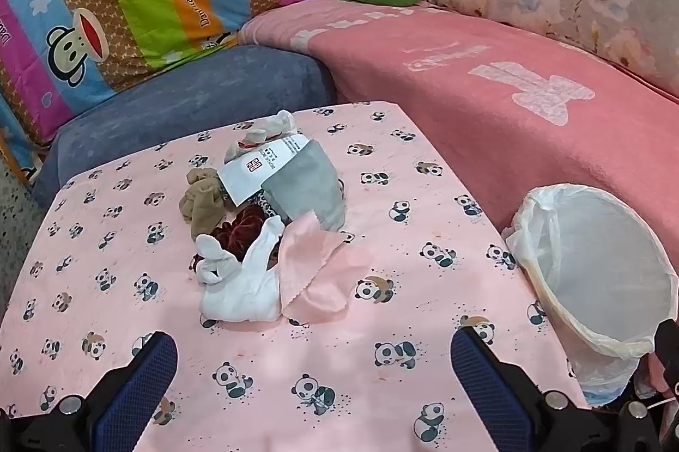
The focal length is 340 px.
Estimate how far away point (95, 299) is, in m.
0.327
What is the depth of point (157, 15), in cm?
73.1
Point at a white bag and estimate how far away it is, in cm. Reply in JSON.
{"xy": [586, 302], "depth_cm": 39.6}
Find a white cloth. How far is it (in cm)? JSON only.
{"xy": [238, 292], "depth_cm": 28.6}
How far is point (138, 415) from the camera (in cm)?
7.9
